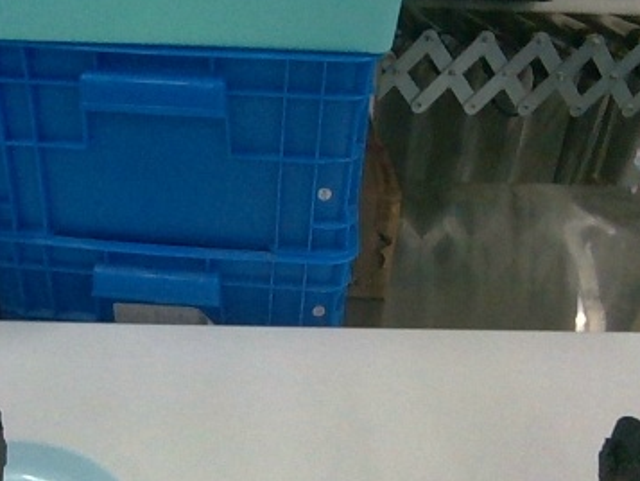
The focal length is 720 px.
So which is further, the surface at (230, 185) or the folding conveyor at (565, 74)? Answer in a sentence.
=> Given the surface at (230, 185) and the folding conveyor at (565, 74), the farther one from the lens is the folding conveyor at (565, 74).
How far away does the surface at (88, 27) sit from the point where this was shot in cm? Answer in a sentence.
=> Seen from the camera, the surface at (88, 27) lies at a depth of 48 cm.
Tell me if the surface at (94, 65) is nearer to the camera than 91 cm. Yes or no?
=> yes
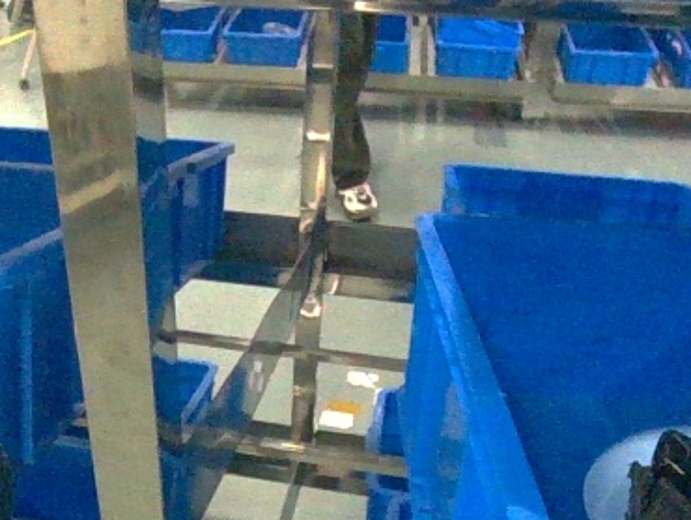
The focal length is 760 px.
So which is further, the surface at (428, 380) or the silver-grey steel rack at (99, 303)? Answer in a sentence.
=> Given the surface at (428, 380) and the silver-grey steel rack at (99, 303), the farther one from the lens is the surface at (428, 380).
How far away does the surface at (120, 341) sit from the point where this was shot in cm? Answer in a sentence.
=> Seen from the camera, the surface at (120, 341) lies at a depth of 34 cm.
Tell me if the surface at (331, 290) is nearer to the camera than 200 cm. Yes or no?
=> yes
